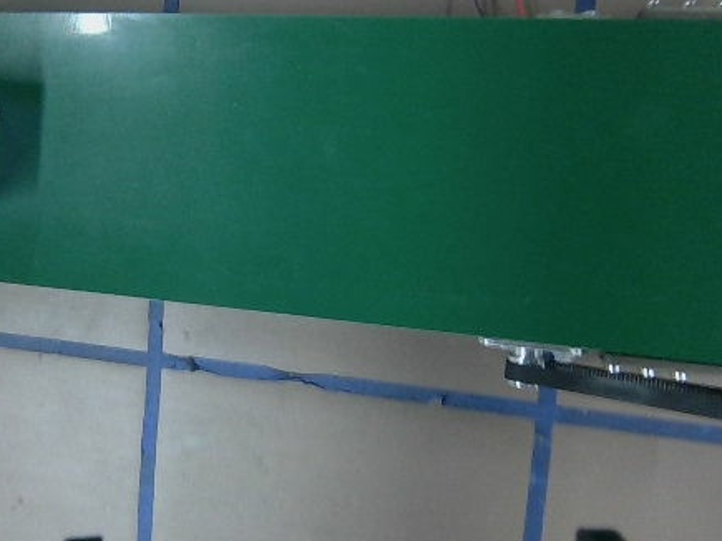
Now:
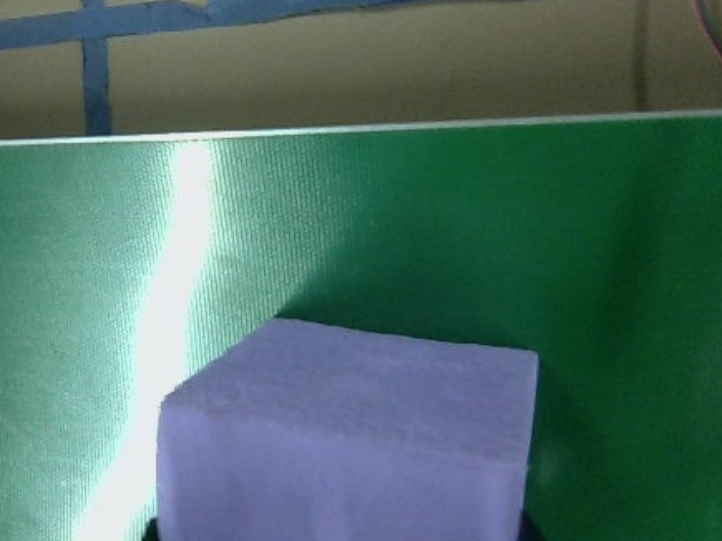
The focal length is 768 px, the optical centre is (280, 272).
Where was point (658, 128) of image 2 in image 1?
[426, 21]
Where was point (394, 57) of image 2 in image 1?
[332, 5]
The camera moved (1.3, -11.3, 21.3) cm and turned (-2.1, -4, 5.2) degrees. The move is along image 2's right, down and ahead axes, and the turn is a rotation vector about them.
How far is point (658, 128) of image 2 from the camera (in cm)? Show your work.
Match in image 1: (426, 21)
Lens distortion: small
With the camera's turn undone = (426, 21) rotated by (2.1, 4, -5.2) degrees = (459, -30)
Shift in x = 459 - 658 = -199 px
Pixels from centre = 459 - 280 = 179 px
Depth = (focal length * move right - pixels from centre * move ahead) / shift = (768 * 1.3 - 179 * 21.3) / (-199) = (998.4 - 3812.7) / (-199) = -2814.3 / (-199) = 14.1 cm
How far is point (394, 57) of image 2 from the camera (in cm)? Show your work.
Match in image 1: (332, 5)
Lens distortion: small
With the camera's turn undone = (332, 5) rotated by (2.1, 4, -5.2) degrees = (361, -35)
Shift in y = -35 - 57 = -92 px
Pixels from centre = -35 - 272 = -307 px
Depth = (focal length * move down - pixels from centre * move ahead) / shift = (768 * (-11.3) - (-307) * 21.3) / (-92) = (-8678.4 - (-6539.1)) / (-92) = -2139.3 / (-92) = 23.3 cm
